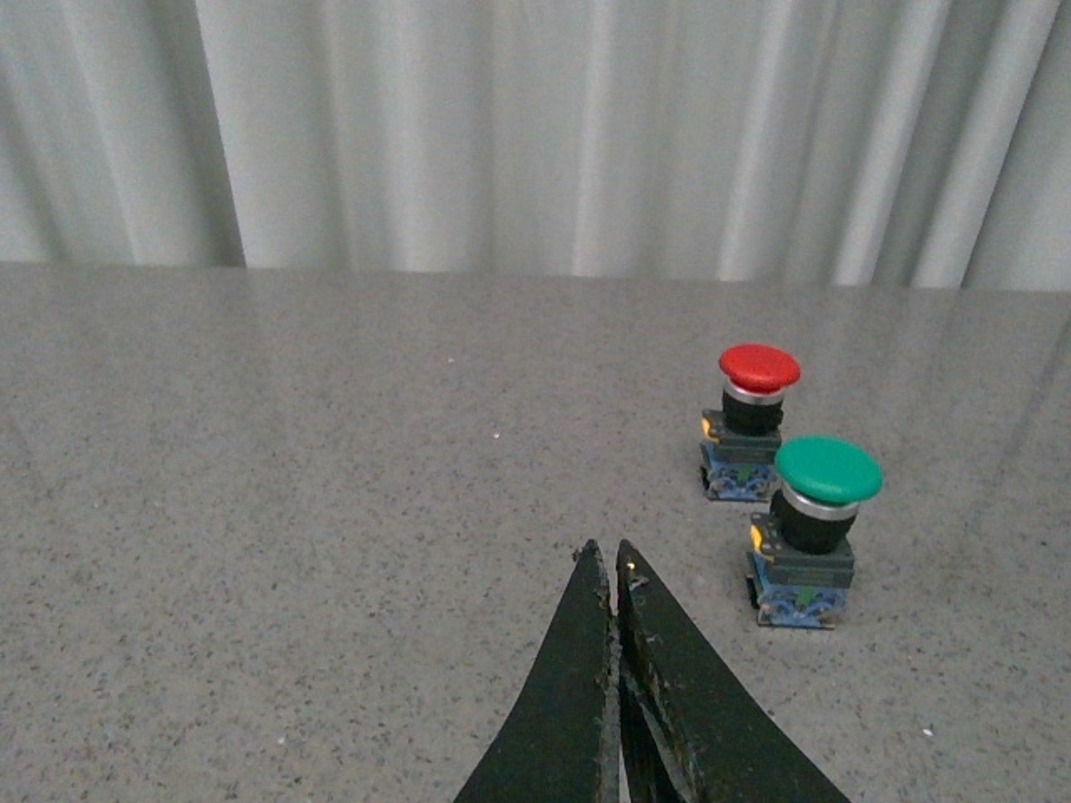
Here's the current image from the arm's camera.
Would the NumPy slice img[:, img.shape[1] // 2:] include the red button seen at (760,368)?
yes

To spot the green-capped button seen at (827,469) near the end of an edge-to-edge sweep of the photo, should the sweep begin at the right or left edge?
left

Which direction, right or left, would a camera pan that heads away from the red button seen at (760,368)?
left

